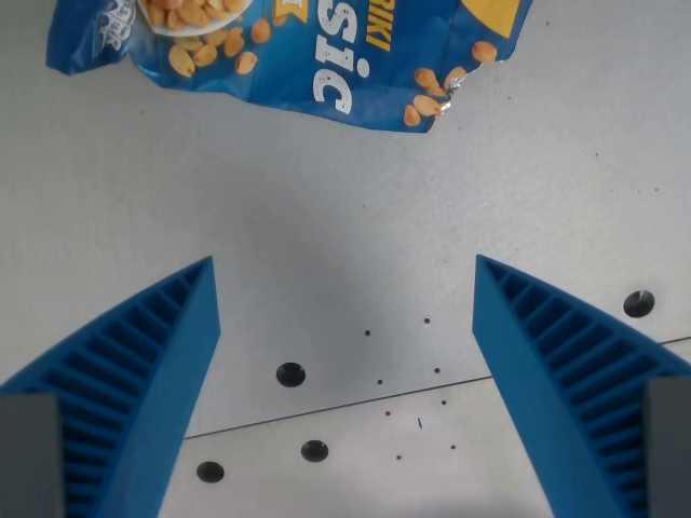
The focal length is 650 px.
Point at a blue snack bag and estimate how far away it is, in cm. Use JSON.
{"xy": [292, 49], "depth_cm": 30.9}
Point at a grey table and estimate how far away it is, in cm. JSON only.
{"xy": [346, 216], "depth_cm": 35.6}
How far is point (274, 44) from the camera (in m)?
0.310
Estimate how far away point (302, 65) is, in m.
0.310
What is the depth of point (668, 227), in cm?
36.0
